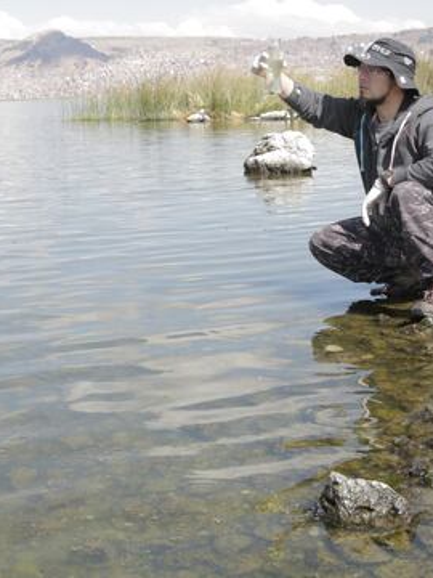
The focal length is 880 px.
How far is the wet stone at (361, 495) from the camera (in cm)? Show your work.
Edges: (319, 494), (406, 513)
True size ≈ 34.3 cm
Size in the image = √((406 - 319)² + (513 - 494)²) = 89 px
Depth = focal length × true size / size in the image = 880 × 34.3 / 89 = 339.1 cm
